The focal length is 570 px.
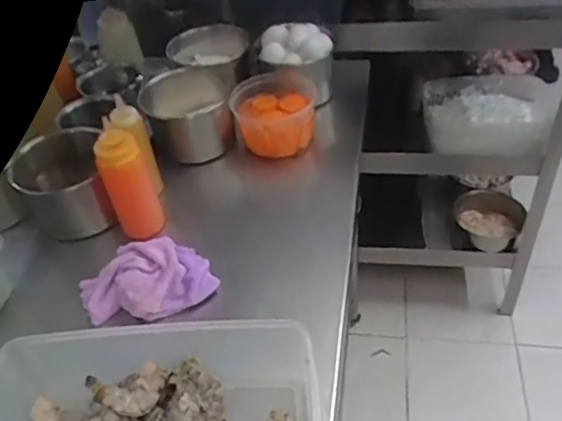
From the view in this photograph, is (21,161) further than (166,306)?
Yes

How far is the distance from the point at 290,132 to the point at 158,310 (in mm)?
374

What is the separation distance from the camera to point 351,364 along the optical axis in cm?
152.5

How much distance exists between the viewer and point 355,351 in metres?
1.551

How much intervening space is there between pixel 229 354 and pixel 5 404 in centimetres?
23.8

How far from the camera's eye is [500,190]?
1580 millimetres

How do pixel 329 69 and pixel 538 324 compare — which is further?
pixel 538 324

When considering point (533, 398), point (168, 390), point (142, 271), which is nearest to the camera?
point (168, 390)

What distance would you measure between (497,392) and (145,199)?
1.158 m

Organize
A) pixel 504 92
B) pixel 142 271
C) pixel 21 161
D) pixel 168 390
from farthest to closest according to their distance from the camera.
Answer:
pixel 504 92, pixel 21 161, pixel 142 271, pixel 168 390

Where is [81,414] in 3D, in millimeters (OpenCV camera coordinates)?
(-220, 225, 631)

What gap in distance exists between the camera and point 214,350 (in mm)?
627

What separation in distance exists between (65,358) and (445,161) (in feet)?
3.161

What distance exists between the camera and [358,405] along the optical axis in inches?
57.22

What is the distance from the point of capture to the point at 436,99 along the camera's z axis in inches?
53.57

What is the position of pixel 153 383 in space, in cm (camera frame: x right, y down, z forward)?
(-13.8, 18.7, 61.9)

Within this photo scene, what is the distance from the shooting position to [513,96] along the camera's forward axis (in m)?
1.326

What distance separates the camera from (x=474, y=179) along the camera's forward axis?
1.530 m

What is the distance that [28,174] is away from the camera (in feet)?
2.722

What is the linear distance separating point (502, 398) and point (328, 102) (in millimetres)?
974

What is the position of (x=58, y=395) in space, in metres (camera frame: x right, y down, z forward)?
(-0.249, 0.207, 0.641)

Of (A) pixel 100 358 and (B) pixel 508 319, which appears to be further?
(B) pixel 508 319
